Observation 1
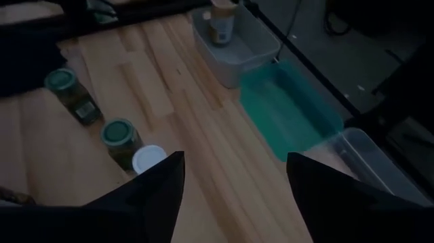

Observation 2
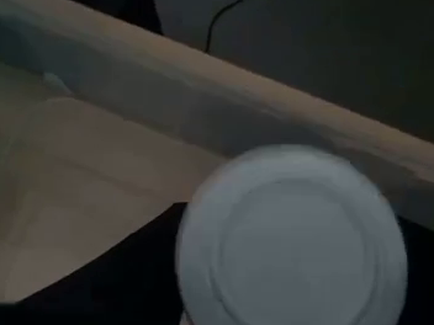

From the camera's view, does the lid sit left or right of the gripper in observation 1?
Left
